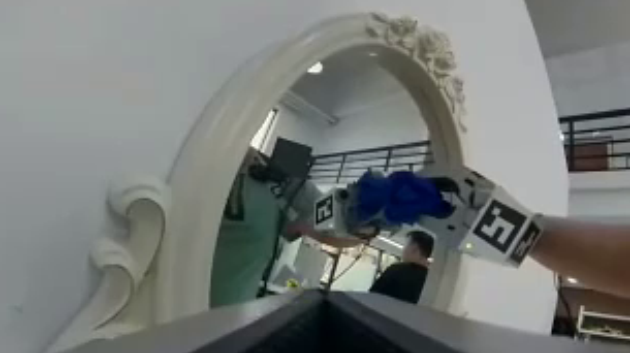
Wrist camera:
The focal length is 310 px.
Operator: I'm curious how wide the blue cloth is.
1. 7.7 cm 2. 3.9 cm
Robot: 1
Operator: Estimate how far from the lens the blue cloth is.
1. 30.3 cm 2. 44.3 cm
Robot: 2
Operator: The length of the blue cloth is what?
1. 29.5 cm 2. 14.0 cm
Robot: 2
